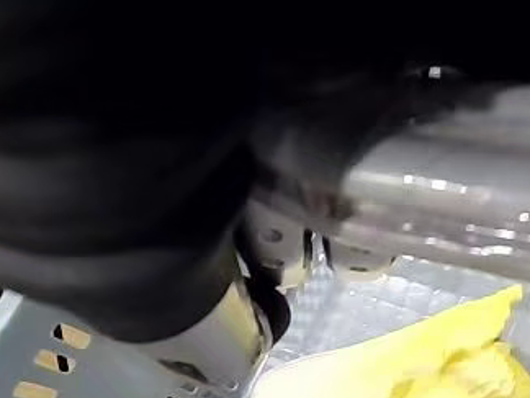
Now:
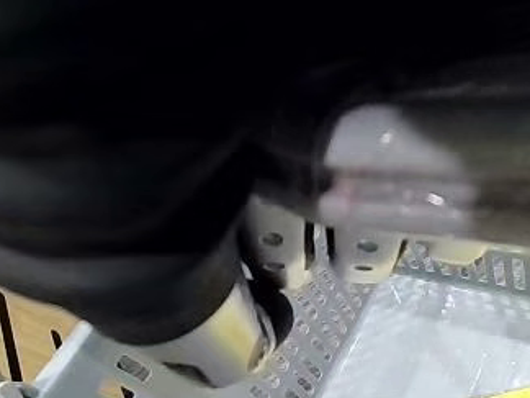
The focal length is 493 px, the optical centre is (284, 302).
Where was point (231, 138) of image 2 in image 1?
on the gripper
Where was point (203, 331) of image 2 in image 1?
on the gripper
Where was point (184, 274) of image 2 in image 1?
on the gripper
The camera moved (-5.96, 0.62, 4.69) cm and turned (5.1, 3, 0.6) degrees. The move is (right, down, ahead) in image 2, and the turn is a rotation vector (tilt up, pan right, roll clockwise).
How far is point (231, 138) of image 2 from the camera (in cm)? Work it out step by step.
Match in image 1: it moves with the camera, so can't triangulate
Estimated depth: about 6.3 cm
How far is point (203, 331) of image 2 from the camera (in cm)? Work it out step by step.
Match in image 1: it moves with the camera, so can't triangulate
Estimated depth: about 8.7 cm
